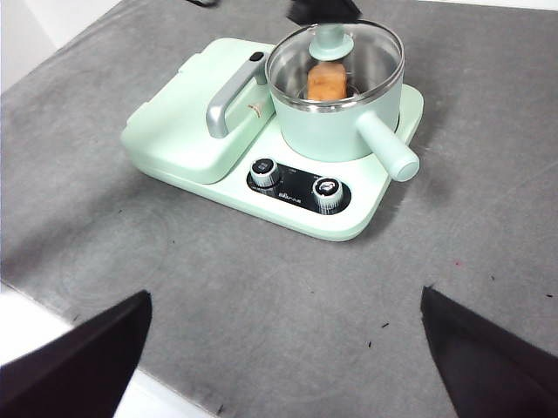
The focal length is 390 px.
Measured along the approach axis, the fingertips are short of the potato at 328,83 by 0.355m.
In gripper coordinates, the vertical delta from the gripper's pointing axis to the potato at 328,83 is 0.043m up.
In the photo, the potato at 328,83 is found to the right of the gripper.
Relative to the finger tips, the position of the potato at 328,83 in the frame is higher.
